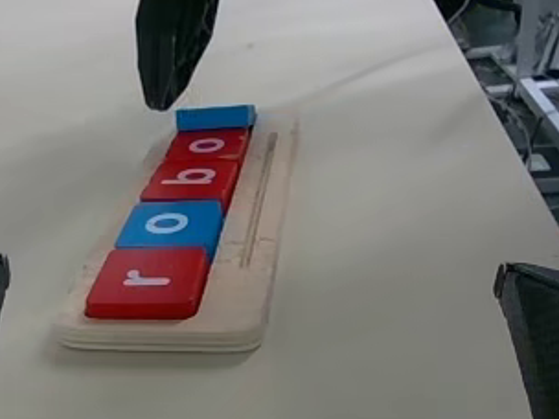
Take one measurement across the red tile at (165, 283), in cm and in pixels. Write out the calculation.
True span ~ 3.1 cm
Edges: (94, 283), (205, 283)
Span in pixels = 205 - 94 = 111 px
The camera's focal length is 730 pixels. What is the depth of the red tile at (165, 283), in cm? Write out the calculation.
Distance = focal length * true span / span in pixels = 730 * 3.1 / 111 = 20.4 cm
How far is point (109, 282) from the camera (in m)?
0.202
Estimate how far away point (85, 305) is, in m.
0.200
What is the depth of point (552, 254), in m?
0.205
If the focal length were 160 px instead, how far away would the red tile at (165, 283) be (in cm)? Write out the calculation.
Distance = focal length * true span / span in pixels = 160 * 3.1 / 111 = 4.5 cm
